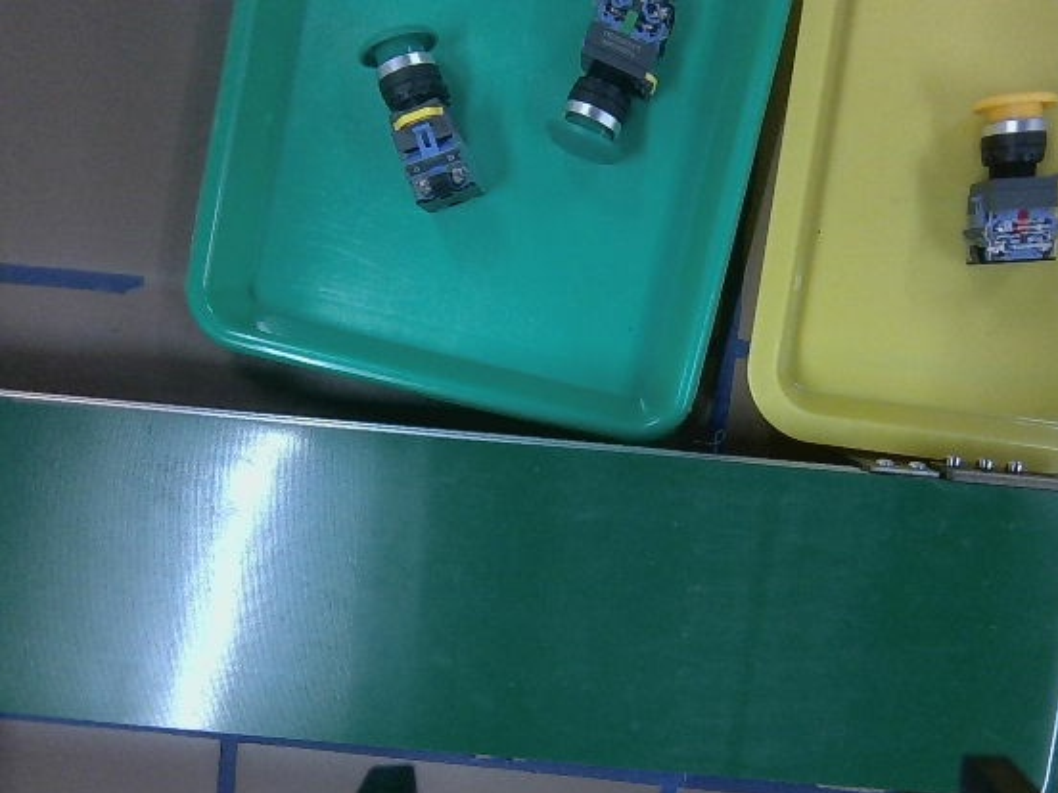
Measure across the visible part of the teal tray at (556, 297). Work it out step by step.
True size: about 25.1 cm
Edges: (215, 130), (735, 224)
Apparent size = sqrt((735 - 215)^2 + (224 - 130)^2) = 528 px
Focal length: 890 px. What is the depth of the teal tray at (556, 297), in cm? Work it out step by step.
Distance = focal length * true size / apparent size = 890 * 25.1 / 528 = 42.3 cm
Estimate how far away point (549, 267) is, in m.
0.452
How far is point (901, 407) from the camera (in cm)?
45.8
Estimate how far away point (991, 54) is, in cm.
43.9
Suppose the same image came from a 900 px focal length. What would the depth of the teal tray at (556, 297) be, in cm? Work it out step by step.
Distance = focal length * true size / apparent size = 900 * 25.1 / 528 = 42.8 cm
